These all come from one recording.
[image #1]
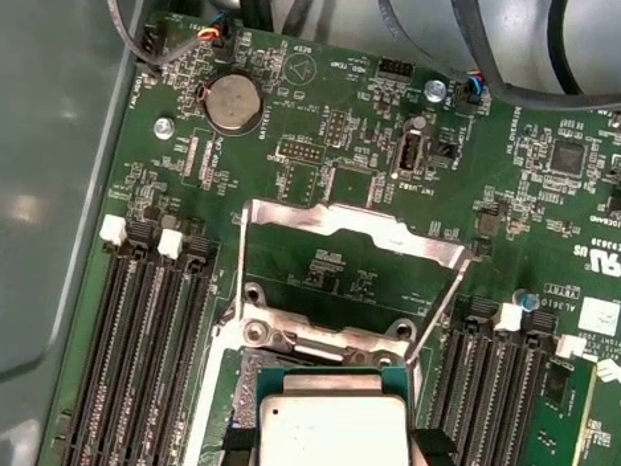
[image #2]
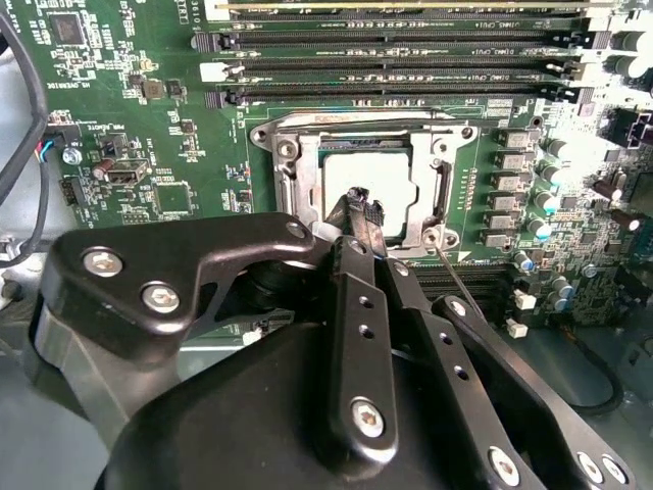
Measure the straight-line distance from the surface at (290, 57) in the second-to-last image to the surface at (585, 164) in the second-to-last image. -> approx. 11.4 centimetres
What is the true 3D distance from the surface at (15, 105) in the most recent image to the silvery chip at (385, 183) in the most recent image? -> approx. 17.5 centimetres
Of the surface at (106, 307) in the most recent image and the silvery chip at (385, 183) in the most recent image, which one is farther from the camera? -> the silvery chip at (385, 183) in the most recent image
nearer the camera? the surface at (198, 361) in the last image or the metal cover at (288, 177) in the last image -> the metal cover at (288, 177) in the last image
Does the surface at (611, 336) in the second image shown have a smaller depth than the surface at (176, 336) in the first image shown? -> nope
